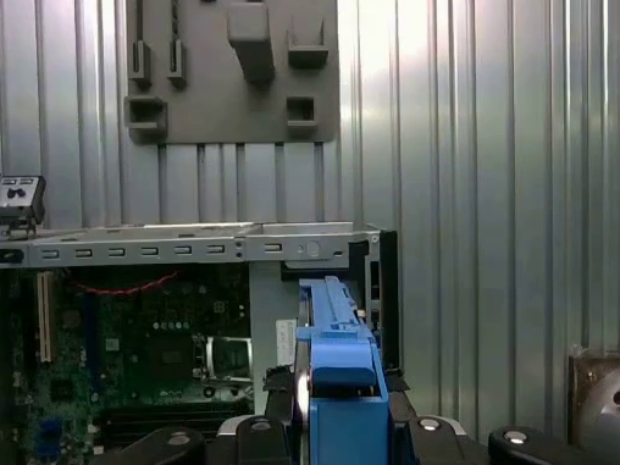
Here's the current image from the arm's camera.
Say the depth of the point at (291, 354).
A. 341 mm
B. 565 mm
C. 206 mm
A

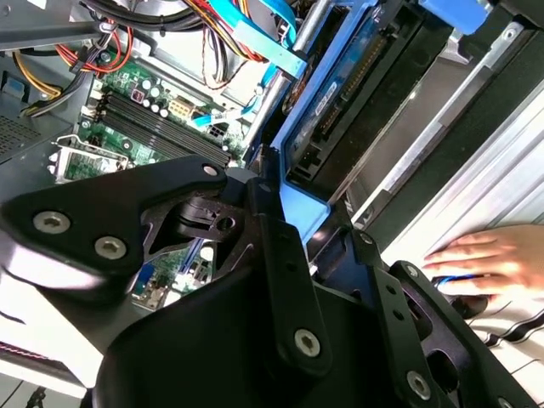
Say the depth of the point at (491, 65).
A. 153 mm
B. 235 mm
A

